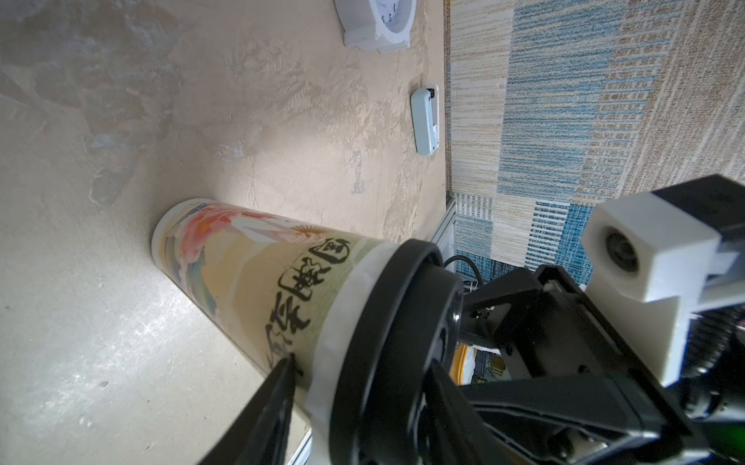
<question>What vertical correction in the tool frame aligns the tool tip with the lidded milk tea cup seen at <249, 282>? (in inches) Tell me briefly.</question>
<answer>Roughly 0.7 inches up.</answer>
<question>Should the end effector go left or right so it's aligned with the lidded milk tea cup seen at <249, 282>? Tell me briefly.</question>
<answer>Left, judging by the image.</answer>
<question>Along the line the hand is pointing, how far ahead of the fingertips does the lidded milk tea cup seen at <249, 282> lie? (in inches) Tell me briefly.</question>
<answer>1.0 inches or so.</answer>
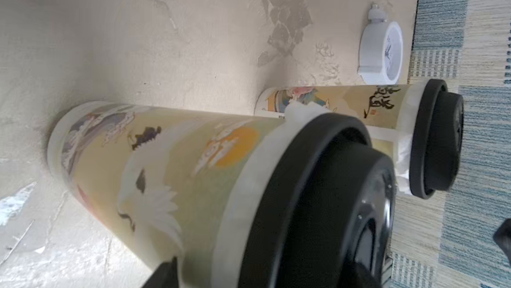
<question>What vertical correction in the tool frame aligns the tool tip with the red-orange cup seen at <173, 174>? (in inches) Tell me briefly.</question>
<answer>Roughly 0.9 inches up.</answer>
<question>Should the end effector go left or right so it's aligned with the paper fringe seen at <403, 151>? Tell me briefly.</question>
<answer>Right, judging by the image.</answer>
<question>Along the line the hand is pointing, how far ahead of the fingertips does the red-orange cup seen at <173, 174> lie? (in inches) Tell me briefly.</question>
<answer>0.8 inches or so.</answer>
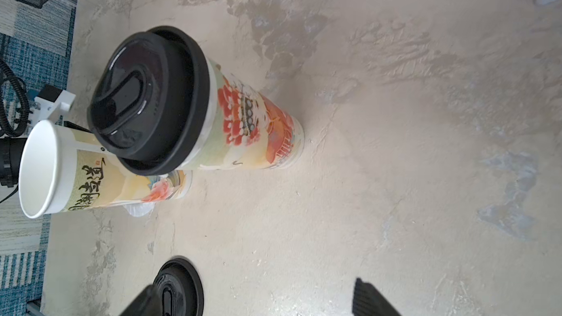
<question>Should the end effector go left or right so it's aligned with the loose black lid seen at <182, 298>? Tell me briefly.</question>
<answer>Left, judging by the image.</answer>
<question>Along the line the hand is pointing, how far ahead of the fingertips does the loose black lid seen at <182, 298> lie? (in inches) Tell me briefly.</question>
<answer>6.5 inches or so.</answer>
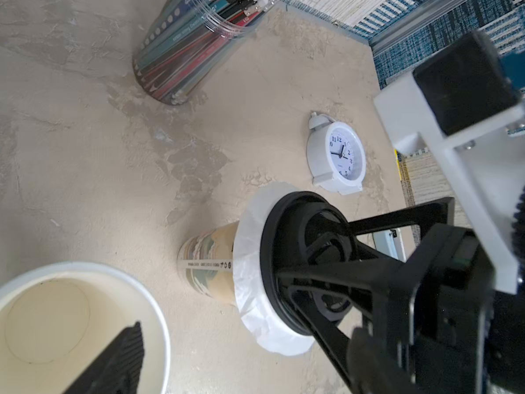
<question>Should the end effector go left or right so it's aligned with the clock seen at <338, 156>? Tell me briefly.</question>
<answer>Right, judging by the image.</answer>
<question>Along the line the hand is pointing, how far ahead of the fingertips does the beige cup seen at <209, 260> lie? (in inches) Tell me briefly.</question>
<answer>5.7 inches or so.</answer>
